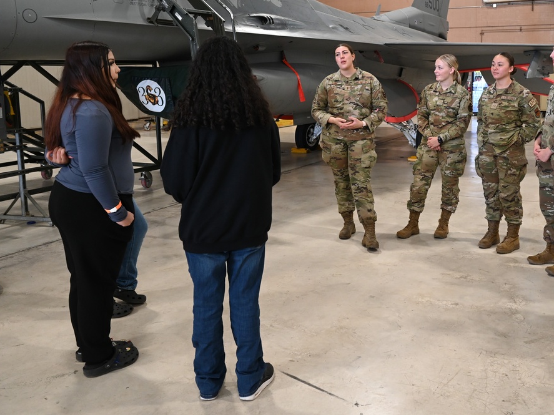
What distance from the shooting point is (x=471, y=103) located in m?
5.17

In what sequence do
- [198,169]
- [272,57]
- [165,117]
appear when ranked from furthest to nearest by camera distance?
[272,57]
[165,117]
[198,169]

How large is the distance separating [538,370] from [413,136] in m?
7.56

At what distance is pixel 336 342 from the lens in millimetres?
3320

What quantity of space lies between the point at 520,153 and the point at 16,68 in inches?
227

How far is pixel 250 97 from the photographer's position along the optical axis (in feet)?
7.86

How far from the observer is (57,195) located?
9.00 ft

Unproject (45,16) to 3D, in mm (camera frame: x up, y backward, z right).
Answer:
(1864, -5338, -2254)

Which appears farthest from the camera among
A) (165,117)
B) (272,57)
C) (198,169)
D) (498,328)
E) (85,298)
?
(272,57)

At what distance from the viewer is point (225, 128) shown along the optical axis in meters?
2.36

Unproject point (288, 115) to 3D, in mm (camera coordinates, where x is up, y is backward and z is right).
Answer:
(1533, -9084, 199)

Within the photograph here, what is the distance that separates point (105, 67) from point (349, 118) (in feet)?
8.92

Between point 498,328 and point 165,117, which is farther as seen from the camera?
point 165,117

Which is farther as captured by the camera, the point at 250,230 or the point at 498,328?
the point at 498,328

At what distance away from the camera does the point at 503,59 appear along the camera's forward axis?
4.58 metres

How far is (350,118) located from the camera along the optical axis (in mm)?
4965

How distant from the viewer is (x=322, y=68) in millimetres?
8601

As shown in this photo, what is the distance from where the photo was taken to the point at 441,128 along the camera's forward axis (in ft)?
16.8

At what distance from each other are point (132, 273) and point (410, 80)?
8.54 m

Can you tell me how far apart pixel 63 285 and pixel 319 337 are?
2.21m

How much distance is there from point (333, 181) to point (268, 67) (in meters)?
1.97

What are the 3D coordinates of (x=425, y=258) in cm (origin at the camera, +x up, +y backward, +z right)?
(-46, -484, 132)

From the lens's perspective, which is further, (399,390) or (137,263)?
(137,263)
